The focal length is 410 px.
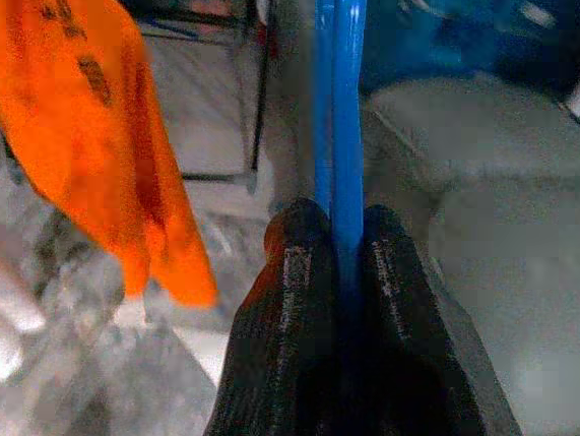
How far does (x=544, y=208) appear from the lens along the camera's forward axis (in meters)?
0.37

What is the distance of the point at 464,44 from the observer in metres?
0.50

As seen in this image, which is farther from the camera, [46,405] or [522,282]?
[46,405]

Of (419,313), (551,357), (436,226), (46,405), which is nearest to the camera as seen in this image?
(419,313)

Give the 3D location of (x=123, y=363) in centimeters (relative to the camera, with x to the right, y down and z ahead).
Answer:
(-29.4, 25.6, 74.0)

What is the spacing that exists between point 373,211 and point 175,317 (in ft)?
2.57

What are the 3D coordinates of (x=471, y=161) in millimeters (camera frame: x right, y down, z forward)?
(181, -57, 403)

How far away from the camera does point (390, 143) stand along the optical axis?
47.6 cm

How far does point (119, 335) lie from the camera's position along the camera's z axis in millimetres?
766

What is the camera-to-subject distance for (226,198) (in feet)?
3.21

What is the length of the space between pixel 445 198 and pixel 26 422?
0.71 meters

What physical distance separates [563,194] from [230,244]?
0.66m

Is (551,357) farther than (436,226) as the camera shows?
No

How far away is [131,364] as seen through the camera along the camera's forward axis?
0.74 metres

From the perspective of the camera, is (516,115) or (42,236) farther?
(42,236)

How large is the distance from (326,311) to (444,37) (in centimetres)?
52.3

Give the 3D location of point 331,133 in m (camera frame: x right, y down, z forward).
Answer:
(0.008, -0.016, 0.077)

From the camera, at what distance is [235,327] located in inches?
2.55

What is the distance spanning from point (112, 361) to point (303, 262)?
781mm

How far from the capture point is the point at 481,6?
467 millimetres

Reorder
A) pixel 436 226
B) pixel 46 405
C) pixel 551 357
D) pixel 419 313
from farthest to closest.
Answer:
pixel 46 405 → pixel 436 226 → pixel 551 357 → pixel 419 313

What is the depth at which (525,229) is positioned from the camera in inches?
14.07

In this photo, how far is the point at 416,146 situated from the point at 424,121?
0.111 ft
